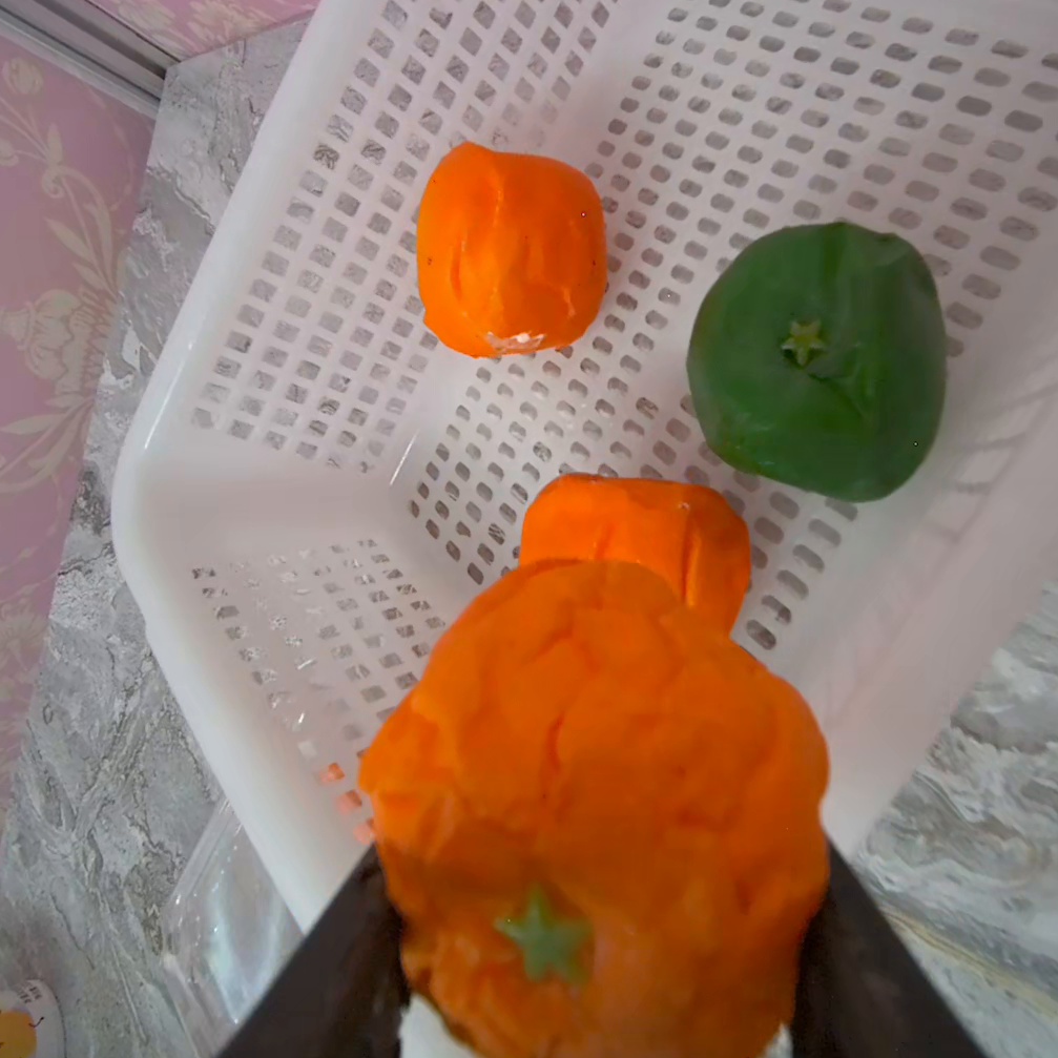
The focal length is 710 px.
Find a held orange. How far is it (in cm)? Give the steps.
Location: (596, 746)
Edge pixels: (407, 697), (796, 976)
Size in the image = sqrt((796 - 407)^2 + (976 - 697)^2) = 479 px
Real size ≈ 5.2 cm
Distance from the camera = focal length * real size / size in the image = 710 * 5.2 / 479 = 7.7 cm
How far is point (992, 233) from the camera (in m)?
0.221
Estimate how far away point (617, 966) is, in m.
0.074
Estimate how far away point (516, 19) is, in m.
0.276
